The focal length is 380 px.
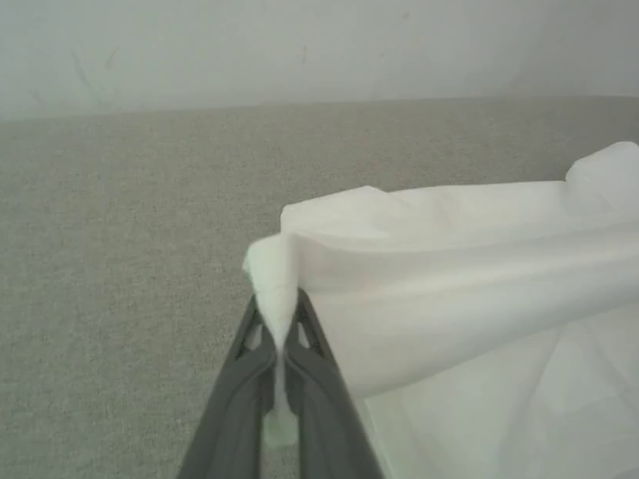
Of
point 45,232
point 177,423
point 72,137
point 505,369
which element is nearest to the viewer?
point 177,423

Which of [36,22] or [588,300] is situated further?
[36,22]

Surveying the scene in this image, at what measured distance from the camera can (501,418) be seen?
18.2cm

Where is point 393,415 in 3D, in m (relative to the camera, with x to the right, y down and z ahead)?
(0.033, 0.080, 0.176)

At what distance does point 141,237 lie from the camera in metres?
0.241

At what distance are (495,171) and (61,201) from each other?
0.346m

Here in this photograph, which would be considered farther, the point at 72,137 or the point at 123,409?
the point at 72,137

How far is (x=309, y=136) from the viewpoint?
0.355 metres

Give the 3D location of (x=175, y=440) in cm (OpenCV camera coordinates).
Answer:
(-6.4, 9.0, 16.5)

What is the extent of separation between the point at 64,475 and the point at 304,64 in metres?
0.503

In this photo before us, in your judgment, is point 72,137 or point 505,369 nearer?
point 505,369

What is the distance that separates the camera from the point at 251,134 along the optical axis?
13.69 inches

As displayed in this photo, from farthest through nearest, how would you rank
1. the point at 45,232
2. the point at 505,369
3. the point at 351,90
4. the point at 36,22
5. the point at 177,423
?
1. the point at 351,90
2. the point at 36,22
3. the point at 45,232
4. the point at 505,369
5. the point at 177,423

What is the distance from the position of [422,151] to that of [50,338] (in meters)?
0.313

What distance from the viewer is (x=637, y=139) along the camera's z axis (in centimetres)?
43.1

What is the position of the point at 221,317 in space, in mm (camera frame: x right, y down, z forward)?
(-54, 43, 209)

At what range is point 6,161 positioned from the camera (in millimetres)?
284

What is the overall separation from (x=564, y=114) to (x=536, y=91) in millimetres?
256

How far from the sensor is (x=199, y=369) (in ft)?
0.616

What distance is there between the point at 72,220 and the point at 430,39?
506 mm

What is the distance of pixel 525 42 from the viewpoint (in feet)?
1.931

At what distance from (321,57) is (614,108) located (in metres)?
0.374

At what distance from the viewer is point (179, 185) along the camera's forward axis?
0.282 metres
